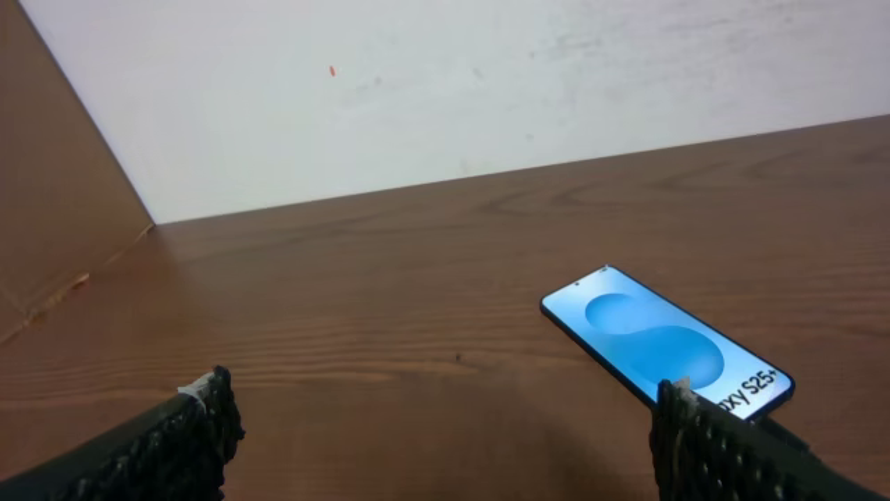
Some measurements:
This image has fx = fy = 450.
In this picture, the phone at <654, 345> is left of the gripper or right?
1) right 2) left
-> 1
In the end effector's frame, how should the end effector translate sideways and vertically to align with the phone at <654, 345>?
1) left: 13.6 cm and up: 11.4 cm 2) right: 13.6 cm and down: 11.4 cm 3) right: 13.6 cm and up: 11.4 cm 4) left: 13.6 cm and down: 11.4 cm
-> 2
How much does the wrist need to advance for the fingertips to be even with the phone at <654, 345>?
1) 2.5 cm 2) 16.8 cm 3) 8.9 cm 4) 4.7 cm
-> 2
